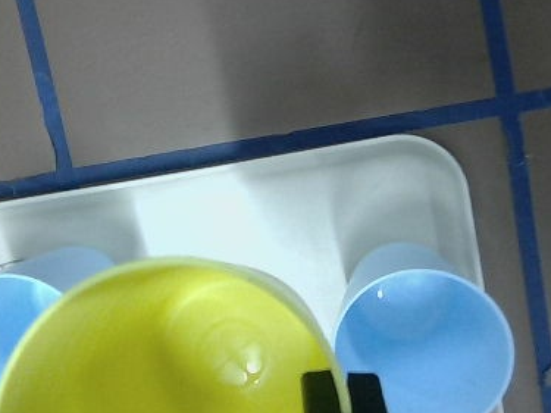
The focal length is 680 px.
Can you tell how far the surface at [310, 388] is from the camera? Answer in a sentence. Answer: Seen from the camera, the surface at [310, 388] lies at a depth of 15.1 centimeters.
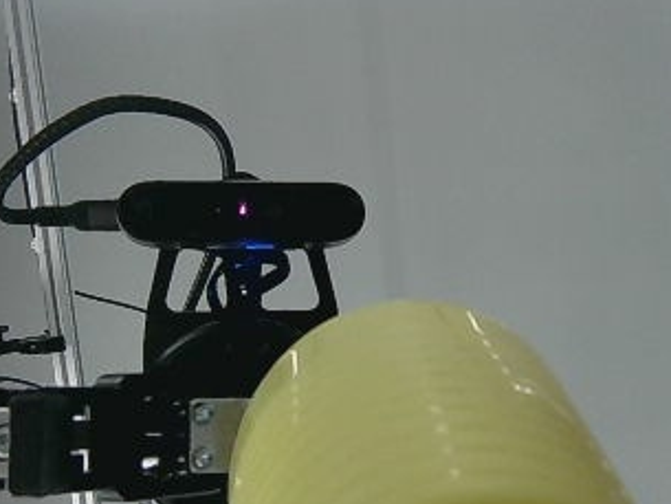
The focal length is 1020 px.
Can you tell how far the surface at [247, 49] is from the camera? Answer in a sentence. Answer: Seen from the camera, the surface at [247, 49] lies at a depth of 224.0 centimeters.
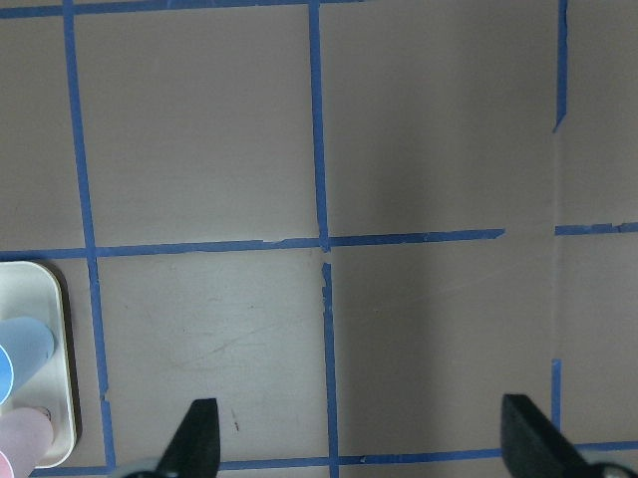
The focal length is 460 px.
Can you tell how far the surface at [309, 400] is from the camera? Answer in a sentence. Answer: Seen from the camera, the surface at [309, 400] lies at a depth of 49.3 centimeters.
